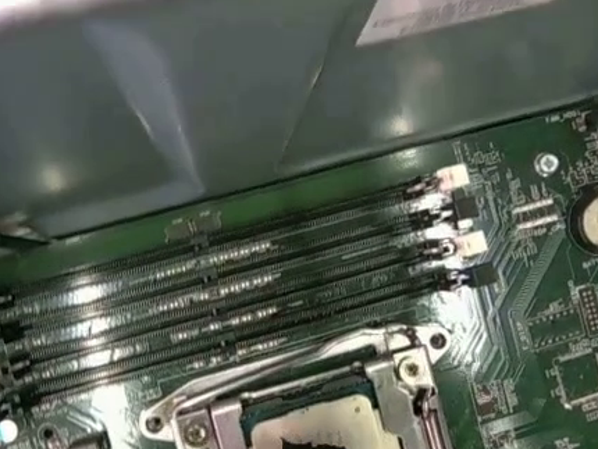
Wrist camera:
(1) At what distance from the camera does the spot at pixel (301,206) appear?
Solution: approximately 179 millimetres
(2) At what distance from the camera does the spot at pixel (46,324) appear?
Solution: approximately 166 millimetres
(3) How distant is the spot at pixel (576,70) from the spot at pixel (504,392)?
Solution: approximately 105 millimetres
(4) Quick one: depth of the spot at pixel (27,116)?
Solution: approximately 77 millimetres
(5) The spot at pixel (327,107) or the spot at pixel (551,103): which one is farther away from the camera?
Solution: the spot at pixel (551,103)
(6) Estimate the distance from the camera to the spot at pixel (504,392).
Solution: approximately 185 millimetres
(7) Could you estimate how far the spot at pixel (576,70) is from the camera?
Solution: approximately 137 millimetres
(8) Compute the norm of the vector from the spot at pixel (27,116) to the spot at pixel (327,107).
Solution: approximately 54 millimetres
